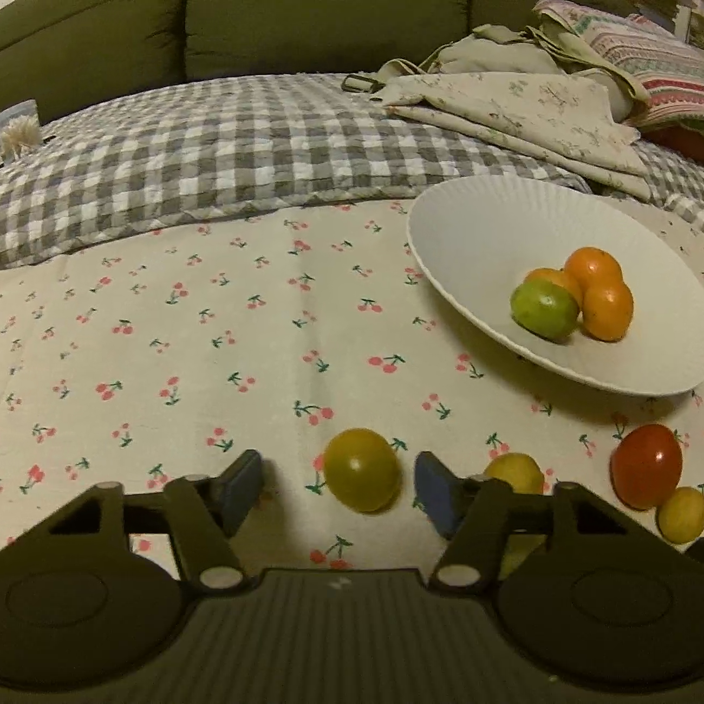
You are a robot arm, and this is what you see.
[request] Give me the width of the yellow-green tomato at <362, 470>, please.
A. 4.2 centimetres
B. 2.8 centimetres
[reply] B
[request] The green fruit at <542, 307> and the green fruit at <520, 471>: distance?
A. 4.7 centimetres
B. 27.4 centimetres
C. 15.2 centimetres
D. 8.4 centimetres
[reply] D
